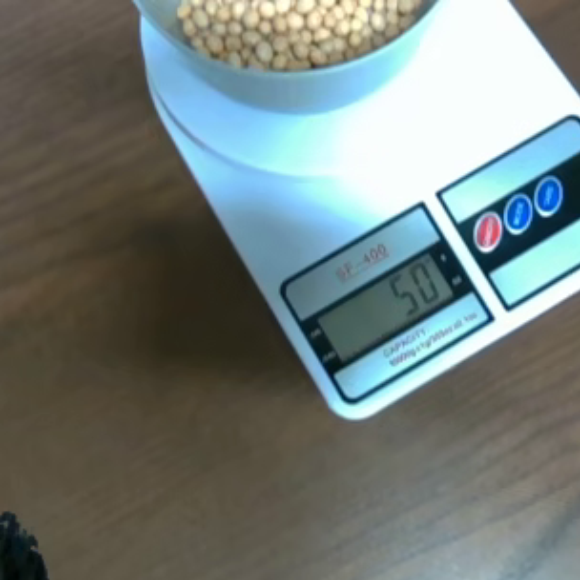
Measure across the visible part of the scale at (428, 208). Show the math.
Actual size: about 15.0 cm
Edge pixels: (229, 235), (542, 49)
Size in pixels = sqrt((542 - 229)^2 + (235 - 49)^2) = 364 px
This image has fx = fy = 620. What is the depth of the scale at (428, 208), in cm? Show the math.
Depth = focal length * actual size / size in pixels = 620 * 15.0 / 364 = 25.5 cm
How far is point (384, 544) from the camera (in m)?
0.246
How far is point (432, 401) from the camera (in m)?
0.254
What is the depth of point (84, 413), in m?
0.261
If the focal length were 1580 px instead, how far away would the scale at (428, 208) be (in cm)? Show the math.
Depth = focal length * actual size / size in pixels = 1580 * 15.0 / 364 = 65.1 cm
